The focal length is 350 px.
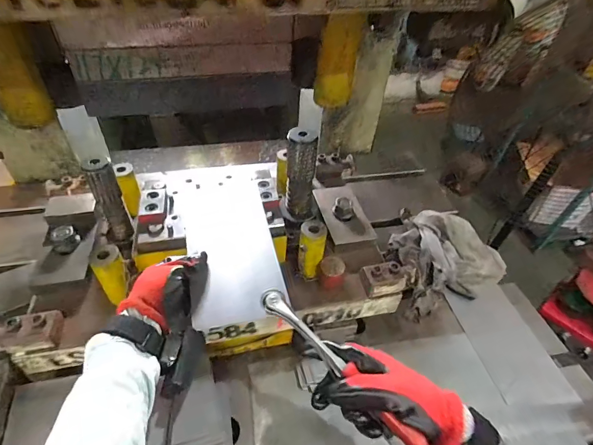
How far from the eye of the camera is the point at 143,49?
341 mm

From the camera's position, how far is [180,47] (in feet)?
1.135

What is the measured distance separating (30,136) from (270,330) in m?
0.802

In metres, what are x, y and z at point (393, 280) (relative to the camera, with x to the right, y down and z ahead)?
(0.150, 0.090, 0.558)

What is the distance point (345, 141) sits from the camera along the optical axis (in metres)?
1.071

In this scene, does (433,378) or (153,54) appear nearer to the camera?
(153,54)

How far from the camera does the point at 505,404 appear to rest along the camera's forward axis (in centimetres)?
60.0

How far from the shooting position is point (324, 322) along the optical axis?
57.7cm

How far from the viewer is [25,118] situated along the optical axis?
30.8cm

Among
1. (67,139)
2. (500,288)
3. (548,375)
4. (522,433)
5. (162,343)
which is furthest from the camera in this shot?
(67,139)

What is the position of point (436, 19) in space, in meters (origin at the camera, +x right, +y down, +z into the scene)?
(0.127, -0.185, 0.327)

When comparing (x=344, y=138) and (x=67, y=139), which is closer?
(x=67, y=139)

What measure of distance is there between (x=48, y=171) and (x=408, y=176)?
98.8cm

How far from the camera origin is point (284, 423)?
21.61 inches

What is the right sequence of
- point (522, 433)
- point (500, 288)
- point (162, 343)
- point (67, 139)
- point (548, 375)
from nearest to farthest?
point (162, 343), point (522, 433), point (548, 375), point (500, 288), point (67, 139)

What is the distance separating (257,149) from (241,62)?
3.790 ft

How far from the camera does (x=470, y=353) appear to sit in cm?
65.7

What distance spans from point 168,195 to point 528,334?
71.3cm

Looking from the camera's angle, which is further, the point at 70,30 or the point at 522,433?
the point at 522,433

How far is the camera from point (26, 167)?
0.904 m

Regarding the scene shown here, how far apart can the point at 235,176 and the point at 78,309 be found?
32.8 centimetres

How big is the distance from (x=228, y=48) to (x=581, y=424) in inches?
29.83

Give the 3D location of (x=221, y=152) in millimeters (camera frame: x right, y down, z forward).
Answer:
(-316, -292, 1465)
